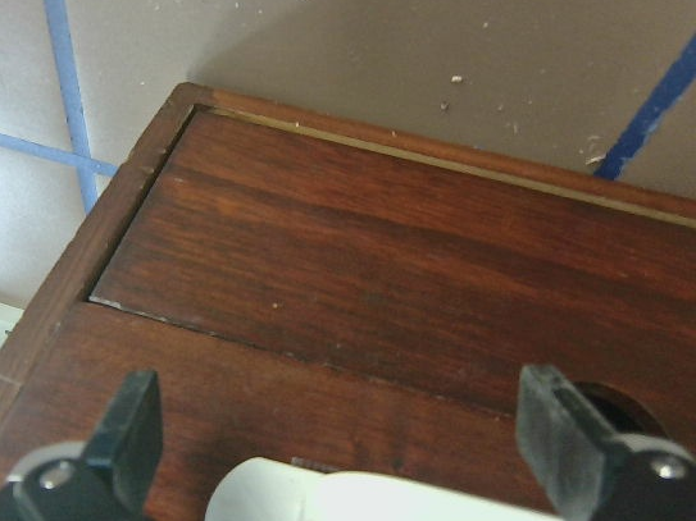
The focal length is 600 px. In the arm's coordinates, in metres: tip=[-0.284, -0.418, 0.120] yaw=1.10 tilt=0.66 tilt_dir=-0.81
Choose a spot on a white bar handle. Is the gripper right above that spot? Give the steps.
White bar handle: pixel (305, 504)
Spot straight below the gripper: (404, 98)
Gap right in the picture ~ -0.002 m
Gap up in the picture ~ -0.018 m
Picture right, in the arm's axes = (cos(yaw), sin(yaw)) = (cos(1.10), sin(1.10)) = (0.454, 0.891)
Picture up, in the arm's axes = (-sin(yaw), cos(yaw)) = (-0.891, 0.454)
Move = gap right * picture right + gap up * picture up = -0.002 * (0.454, 0.891) + (-0.018) * (-0.891, 0.454) = (0.015, -0.010) m
Target = tip + move = (-0.284, -0.418) + (0.015, -0.010) = (-0.269, -0.428) m
Length of the move = sqrt(0.015**2 + (-0.010)**2) = 0.018 m
Lined up (within 0.02 m)? 0.018 < 0.02, so yes
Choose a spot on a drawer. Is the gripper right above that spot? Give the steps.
Drawer: pixel (389, 278)
Spot straight below the gripper: (404, 98)
Gap right in the picture ~ 0.007 m (measured parallel to the ground, though from here the point appears left of the landing spot)
Gap up in the picture ~ -0.018 m
Picture right, in the arm's axes = (cos(yaw), sin(yaw)) = (cos(1.10), sin(1.10)) = (0.454, 0.891)
Picture up, in the arm's axes = (-sin(yaw), cos(yaw)) = (-0.891, 0.454)
Move = gap right * picture right + gap up * picture up = 0.007 * (0.454, 0.891) + (-0.018) * (-0.891, 0.454) = (0.019, -0.002) m
Target = tip + move = (-0.284, -0.418) + (0.019, -0.002) = (-0.265, -0.420) m
Length of the move = sqrt(0.019**2 + (-0.002)**2) = 0.019 m
Lined up (within 0.02 m)? 0.019 < 0.02, so yes
